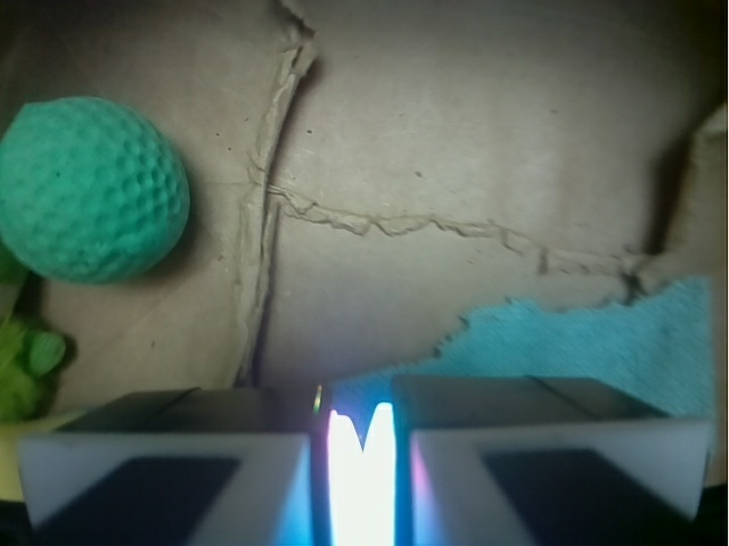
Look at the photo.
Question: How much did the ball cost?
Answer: I can't tell its price from the photo.

Question: Find the depth of the blue cloth at (x=575, y=341). [m]
Answer: roughly 0.114 metres

Question: From where this photo was taken, how far away is the spot at pixel (x=280, y=122)? [m]
Answer: roughly 0.114 metres

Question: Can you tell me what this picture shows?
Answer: A gripper's two jaws are held over creased brown cardboard, with a dimpled green ball on the left, a lumpy green object below it and a piece of blue cloth on the right.

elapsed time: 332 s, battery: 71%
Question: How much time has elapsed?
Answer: 332 s

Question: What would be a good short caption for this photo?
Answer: Gripper above ball and cloth on cardboard

